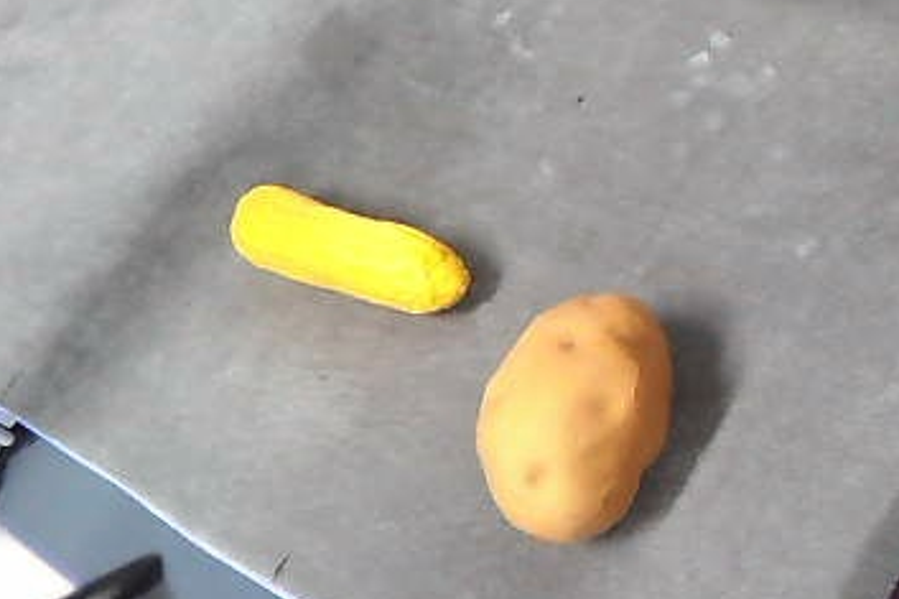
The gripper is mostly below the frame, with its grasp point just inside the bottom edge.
Query: Figure out the distance from the fingertips to the potato at [571, 414].
Result: Close to 253 mm.
